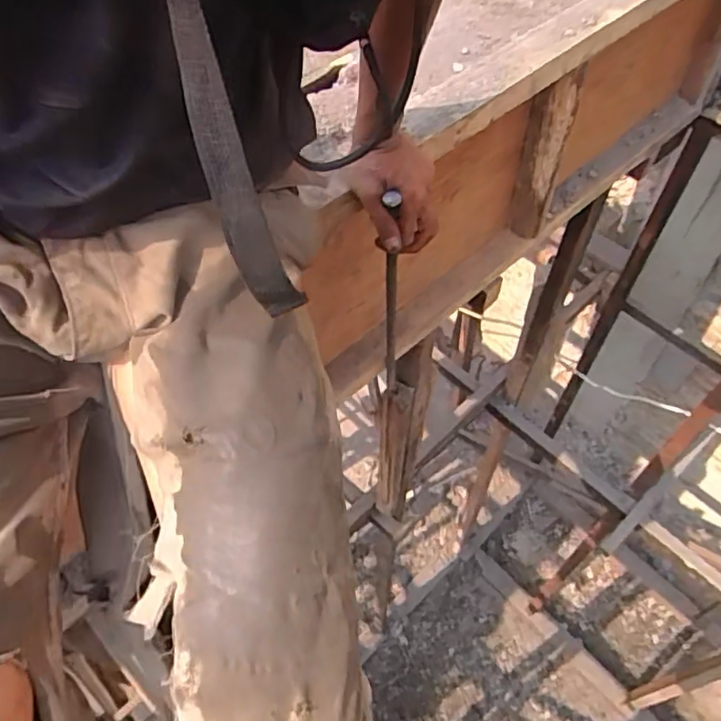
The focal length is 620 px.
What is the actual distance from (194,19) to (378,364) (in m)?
0.80

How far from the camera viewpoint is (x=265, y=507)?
0.36 metres

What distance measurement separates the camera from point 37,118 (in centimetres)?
27.8

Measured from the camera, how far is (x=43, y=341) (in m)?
0.38

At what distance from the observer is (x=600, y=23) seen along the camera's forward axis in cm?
81.4

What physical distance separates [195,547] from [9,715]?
12.2 centimetres

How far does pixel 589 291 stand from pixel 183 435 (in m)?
2.35

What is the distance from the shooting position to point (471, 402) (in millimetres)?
2212

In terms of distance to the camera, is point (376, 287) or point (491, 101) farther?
point (376, 287)

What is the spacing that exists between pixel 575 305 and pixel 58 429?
232.3 centimetres

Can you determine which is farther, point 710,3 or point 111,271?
point 710,3

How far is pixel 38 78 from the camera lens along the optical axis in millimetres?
256

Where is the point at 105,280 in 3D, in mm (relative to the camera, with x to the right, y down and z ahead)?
(-160, -50, 387)

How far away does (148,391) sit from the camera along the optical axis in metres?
0.38

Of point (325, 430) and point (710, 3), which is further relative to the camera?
point (710, 3)

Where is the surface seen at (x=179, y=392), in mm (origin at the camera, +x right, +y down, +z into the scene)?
(-111, 20, 377)

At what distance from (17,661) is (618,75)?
118.0cm

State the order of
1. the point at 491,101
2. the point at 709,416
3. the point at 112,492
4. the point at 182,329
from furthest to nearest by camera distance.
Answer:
the point at 709,416
the point at 491,101
the point at 112,492
the point at 182,329

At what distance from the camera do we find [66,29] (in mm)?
244

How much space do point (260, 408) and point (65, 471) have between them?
14.4 centimetres

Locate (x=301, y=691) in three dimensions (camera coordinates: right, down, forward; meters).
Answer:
(-0.033, 0.186, 0.346)

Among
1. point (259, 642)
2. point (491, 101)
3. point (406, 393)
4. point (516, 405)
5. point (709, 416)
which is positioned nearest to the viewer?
point (259, 642)

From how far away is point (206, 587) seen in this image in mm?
356
